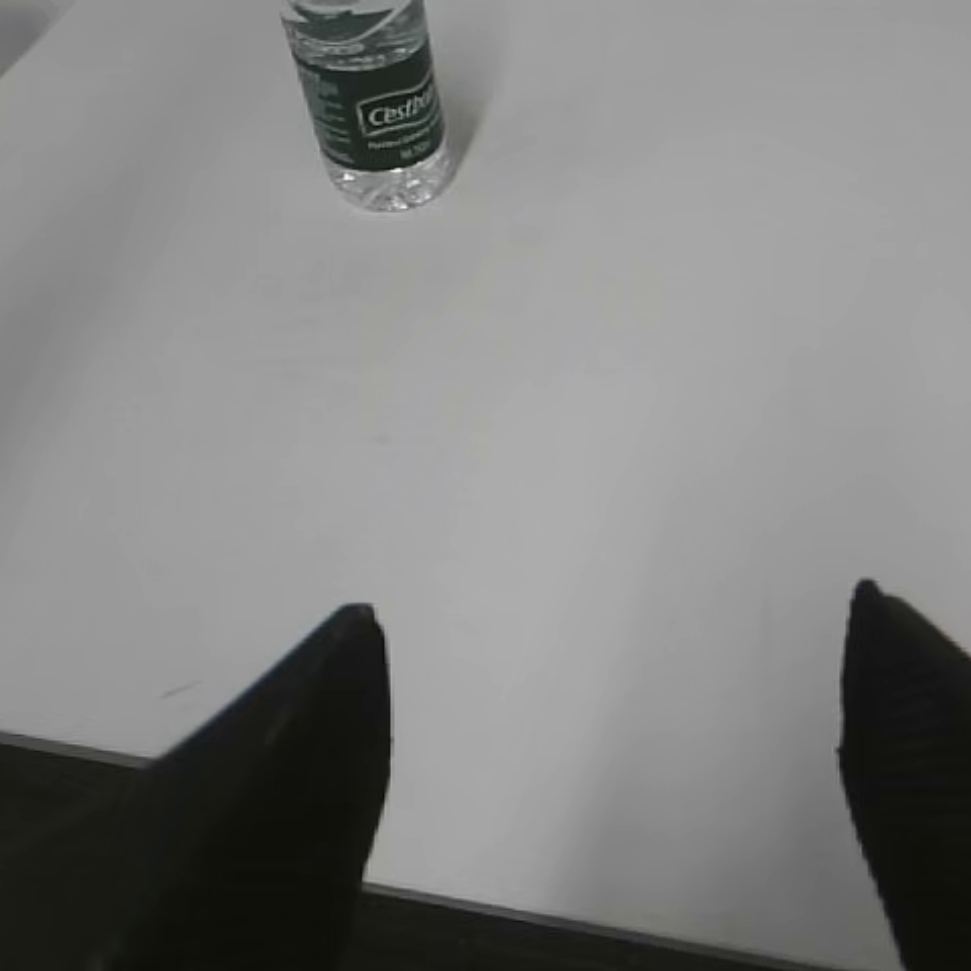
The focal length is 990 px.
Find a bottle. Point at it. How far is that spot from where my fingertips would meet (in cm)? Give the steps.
Where the fingertips would meet: at (616, 656), depth ≈ 12.1 cm
Bottle: at (373, 112), depth ≈ 44.1 cm
Ahead = object depth - fingertip depth = 44.1 - 12.1 = 32.0 cm
Right of the fingertips ≈ -11.0 cm
Down from the fingertips ≈ -17.4 cm
Total distance = sqrt(ahead^2 + right^2 + down^2) = sqrt(32.0^2 + (-11.0)^2 + (-17.4)^2) = 38.0 cm
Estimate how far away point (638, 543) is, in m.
0.38
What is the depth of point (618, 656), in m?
0.36
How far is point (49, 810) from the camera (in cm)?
32.5
